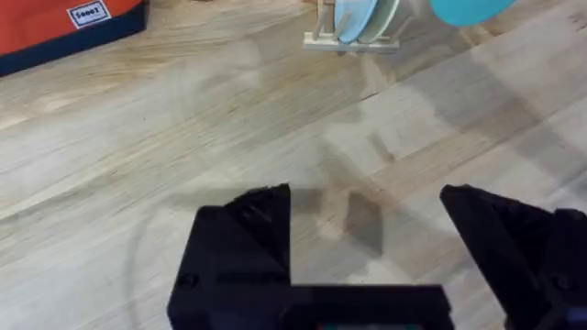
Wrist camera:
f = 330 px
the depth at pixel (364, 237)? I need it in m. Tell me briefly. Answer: Its depth is about 0.402 m.
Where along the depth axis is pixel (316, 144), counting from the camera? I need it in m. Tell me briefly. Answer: Its depth is about 0.414 m.
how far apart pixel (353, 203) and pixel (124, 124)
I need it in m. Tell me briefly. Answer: Around 0.286 m, point to point.
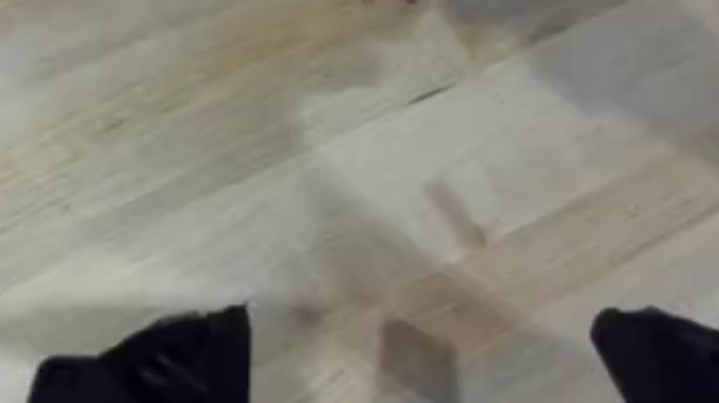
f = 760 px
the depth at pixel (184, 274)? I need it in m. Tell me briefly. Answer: Its depth is about 0.385 m.
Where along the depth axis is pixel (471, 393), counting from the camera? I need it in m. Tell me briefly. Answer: Its depth is about 0.414 m.
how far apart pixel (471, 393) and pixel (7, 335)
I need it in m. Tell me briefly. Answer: Around 0.244 m, point to point.
